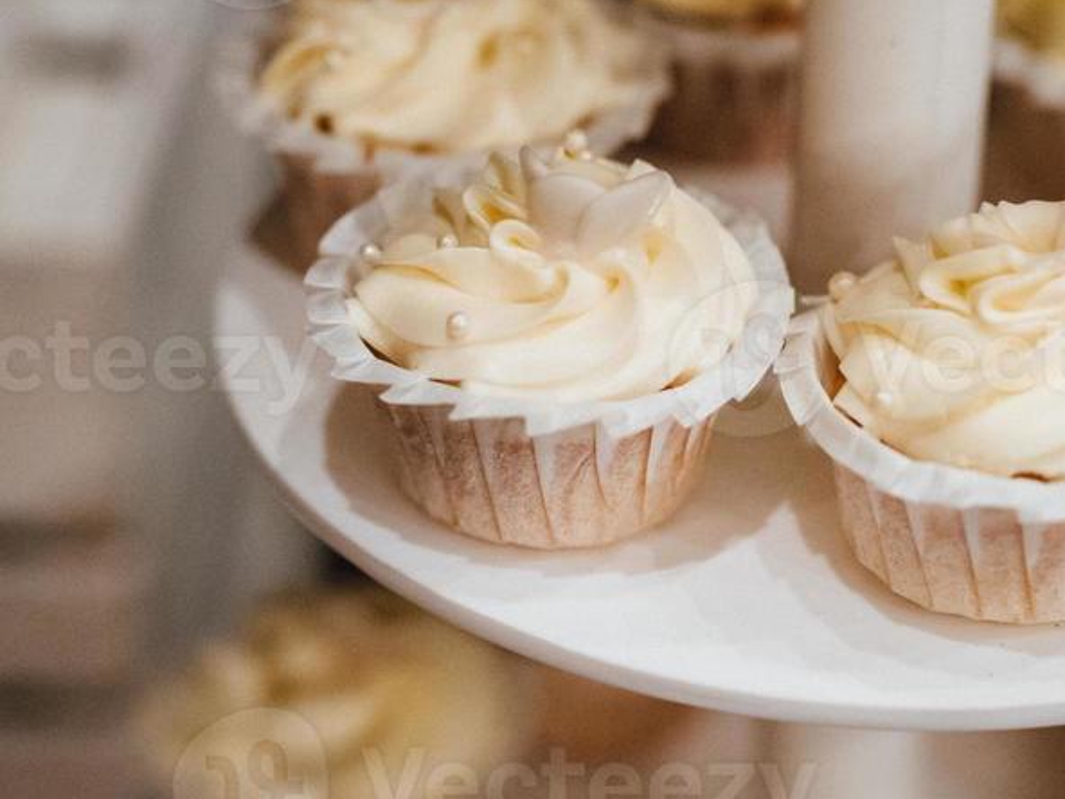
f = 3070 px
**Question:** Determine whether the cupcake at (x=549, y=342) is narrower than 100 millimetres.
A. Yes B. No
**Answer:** A. Yes

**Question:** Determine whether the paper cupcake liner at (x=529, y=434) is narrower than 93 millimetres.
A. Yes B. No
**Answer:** A. Yes

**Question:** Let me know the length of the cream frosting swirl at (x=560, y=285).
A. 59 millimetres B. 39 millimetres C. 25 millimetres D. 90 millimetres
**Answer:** A. 59 millimetres

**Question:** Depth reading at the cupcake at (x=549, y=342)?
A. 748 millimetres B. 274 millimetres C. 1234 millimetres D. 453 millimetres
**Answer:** D. 453 millimetres

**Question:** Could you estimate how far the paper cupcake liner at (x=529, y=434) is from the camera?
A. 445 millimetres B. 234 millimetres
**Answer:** A. 445 millimetres

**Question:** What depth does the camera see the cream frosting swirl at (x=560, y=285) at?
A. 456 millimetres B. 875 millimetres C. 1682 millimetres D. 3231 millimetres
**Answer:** A. 456 millimetres

